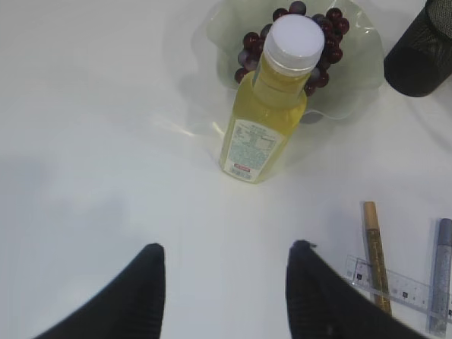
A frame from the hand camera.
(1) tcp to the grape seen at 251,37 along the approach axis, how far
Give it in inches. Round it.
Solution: 13 in.
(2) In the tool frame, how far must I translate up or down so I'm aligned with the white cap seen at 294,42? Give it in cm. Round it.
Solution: Up: 6 cm.
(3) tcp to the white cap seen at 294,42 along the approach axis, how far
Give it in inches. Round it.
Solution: 7 in.
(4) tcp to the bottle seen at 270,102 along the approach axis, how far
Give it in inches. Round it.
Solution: 8 in.
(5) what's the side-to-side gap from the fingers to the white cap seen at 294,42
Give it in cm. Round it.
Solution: Right: 5 cm.
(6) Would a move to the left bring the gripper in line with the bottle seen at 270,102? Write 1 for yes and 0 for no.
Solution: 0
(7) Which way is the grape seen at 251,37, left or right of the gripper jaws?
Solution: Right.
